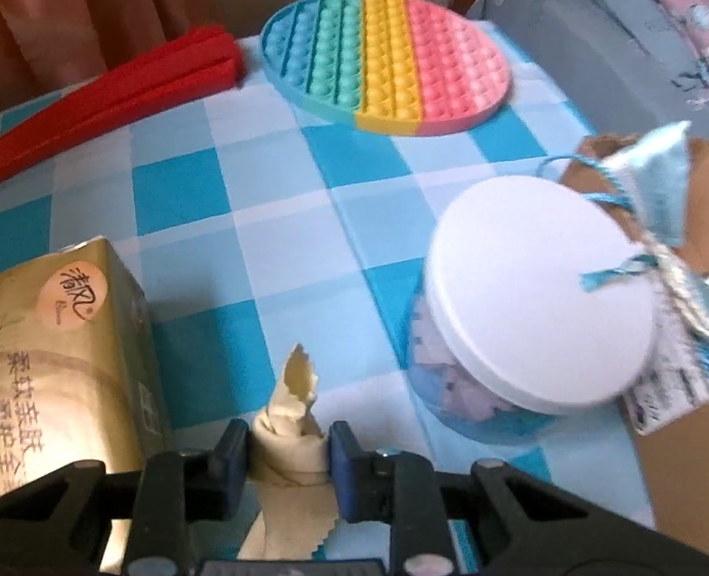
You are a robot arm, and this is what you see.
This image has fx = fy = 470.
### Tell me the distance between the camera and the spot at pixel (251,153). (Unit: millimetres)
roughly 279 millimetres

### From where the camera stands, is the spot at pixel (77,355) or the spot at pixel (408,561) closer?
the spot at pixel (408,561)

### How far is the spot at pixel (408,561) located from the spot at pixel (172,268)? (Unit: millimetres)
roughly 208 millimetres

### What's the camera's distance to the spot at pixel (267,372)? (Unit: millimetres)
roughly 211 millimetres

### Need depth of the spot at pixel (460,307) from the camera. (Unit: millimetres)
roughly 156 millimetres

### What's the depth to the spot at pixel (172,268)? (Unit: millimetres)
roughly 234 millimetres

